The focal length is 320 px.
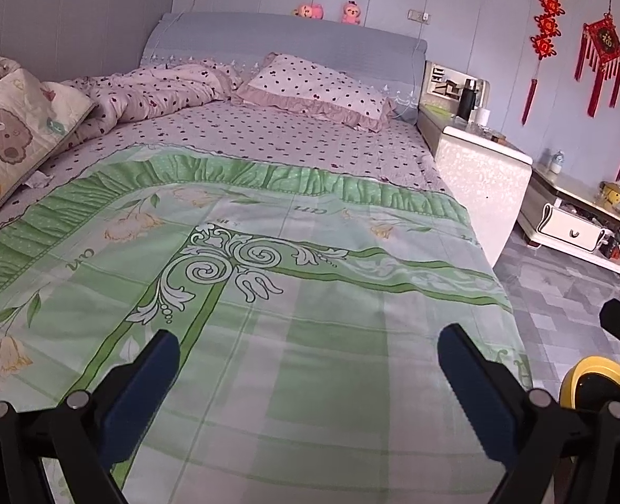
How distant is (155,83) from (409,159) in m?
1.297

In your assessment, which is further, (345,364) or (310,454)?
(345,364)

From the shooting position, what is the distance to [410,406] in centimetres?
30.8

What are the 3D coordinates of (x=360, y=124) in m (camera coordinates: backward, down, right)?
(-1.453, -0.609, 0.243)

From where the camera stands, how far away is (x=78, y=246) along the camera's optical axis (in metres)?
0.435

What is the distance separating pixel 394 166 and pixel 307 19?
5.006 ft

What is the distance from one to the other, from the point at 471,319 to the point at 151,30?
2.720m

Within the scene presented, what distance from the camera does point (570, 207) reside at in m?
1.668

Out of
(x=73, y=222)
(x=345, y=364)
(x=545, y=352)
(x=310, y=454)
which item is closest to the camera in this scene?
(x=310, y=454)

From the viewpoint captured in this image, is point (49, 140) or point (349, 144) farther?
point (349, 144)

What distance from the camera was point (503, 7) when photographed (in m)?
1.513

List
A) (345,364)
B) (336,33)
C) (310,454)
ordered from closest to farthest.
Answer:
(310,454)
(345,364)
(336,33)

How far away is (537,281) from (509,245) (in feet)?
1.131

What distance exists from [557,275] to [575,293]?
6.97 inches

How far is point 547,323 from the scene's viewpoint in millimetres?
1174

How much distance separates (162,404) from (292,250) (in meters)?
0.327

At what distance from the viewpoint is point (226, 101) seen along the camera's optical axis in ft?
5.159

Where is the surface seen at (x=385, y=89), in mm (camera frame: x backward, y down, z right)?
(-1738, -973, 459)

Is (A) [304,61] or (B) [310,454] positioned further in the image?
(A) [304,61]

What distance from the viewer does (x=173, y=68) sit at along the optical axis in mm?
1483

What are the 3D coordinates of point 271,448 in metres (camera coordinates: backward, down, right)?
(-0.256, 0.180, -0.035)

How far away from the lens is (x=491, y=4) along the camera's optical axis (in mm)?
1534

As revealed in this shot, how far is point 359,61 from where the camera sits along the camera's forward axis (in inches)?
68.38
